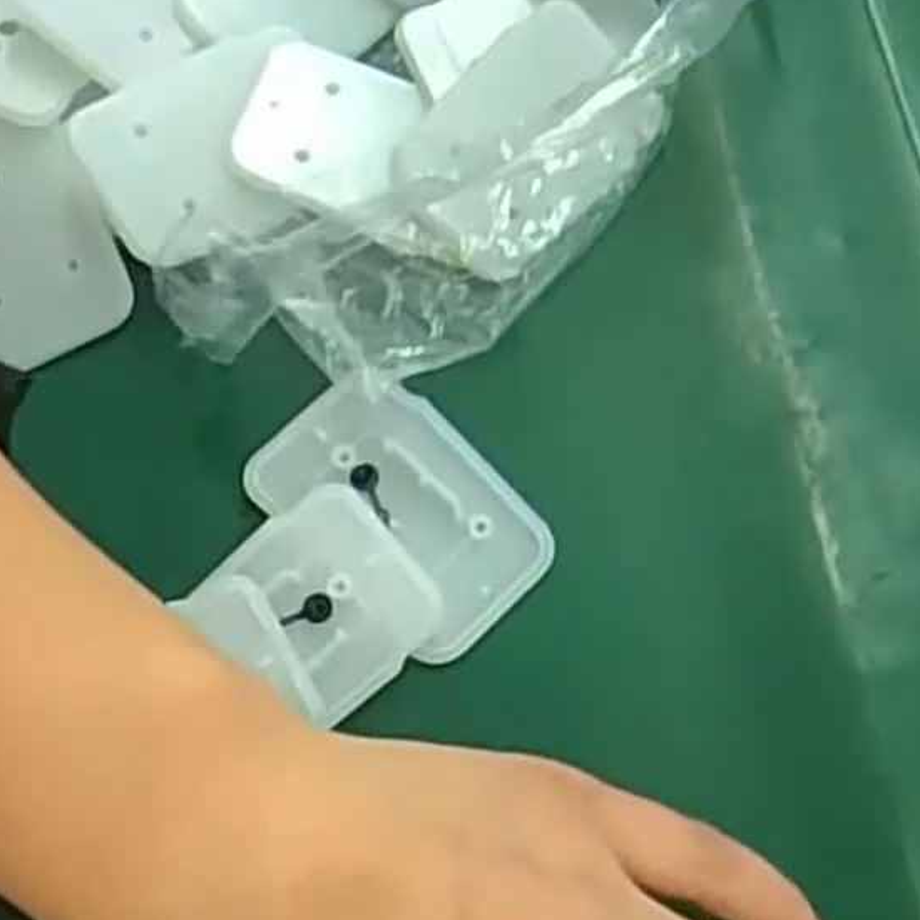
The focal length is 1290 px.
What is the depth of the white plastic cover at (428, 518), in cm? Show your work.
Edges: (300, 412), (504, 616)
True size ~ 6.7 cm
Apparent size = sqrt((504 - 300)**2 + (616 - 412)**2) = 288 px
Depth = focal length * true size / apparent size = 1290 * 6.7 / 288 = 30.0 cm
